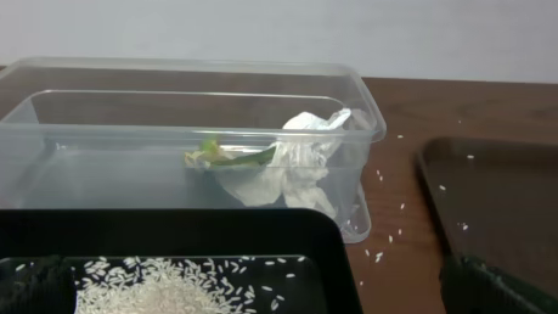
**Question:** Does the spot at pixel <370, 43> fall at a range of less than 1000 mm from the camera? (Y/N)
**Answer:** Y

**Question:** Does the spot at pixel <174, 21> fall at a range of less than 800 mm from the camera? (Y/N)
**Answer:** Y

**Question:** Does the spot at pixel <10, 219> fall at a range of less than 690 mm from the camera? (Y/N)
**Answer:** Y

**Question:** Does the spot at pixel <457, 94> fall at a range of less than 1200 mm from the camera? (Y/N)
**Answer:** Y

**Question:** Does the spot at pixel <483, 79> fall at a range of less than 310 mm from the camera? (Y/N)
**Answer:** N

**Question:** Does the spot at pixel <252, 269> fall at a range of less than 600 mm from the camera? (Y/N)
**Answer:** Y

